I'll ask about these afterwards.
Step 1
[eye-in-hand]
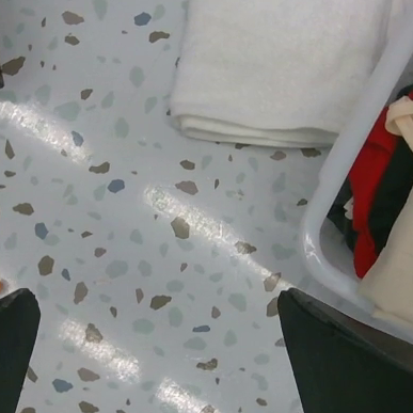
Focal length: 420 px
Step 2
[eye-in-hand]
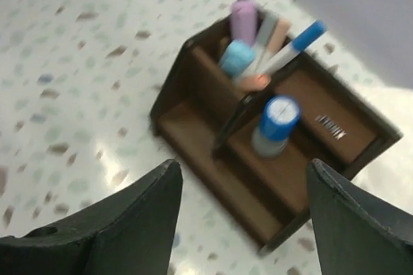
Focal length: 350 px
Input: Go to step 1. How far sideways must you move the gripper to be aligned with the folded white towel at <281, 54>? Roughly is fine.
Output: 10 centimetres right
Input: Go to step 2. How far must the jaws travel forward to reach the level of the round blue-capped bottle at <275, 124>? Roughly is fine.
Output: 10 centimetres
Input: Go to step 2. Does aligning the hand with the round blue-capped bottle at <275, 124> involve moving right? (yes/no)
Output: yes
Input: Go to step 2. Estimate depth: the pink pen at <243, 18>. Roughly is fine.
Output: 32 centimetres
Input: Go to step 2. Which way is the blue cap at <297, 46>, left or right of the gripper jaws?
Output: right
